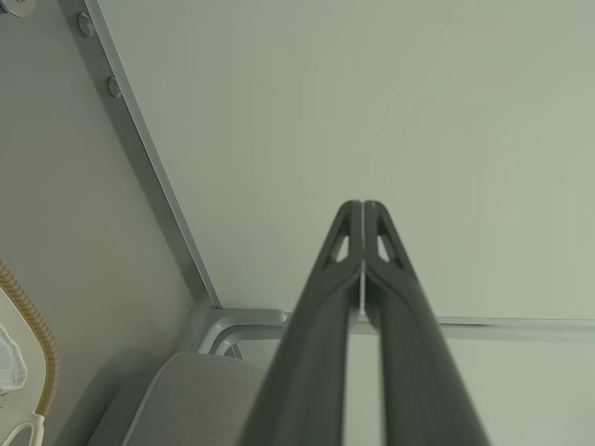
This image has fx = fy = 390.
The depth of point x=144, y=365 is 83.5 cm.
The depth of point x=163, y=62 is 61.2 cm.
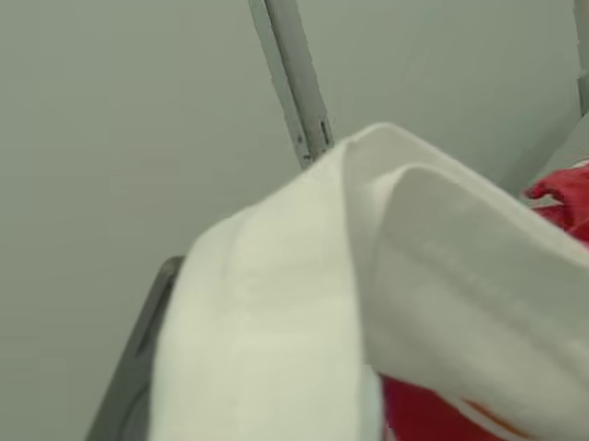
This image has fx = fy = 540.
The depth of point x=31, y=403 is 51.1 cm.
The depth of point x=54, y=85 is 51.1 cm.
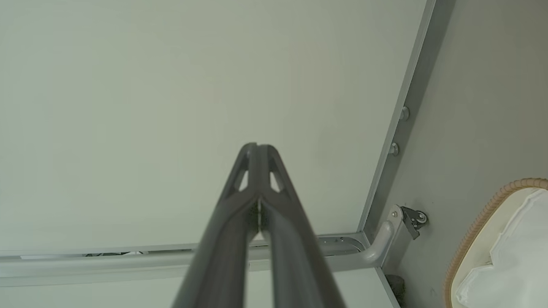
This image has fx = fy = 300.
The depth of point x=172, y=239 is 87.5 cm.
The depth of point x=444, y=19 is 66.4 cm.
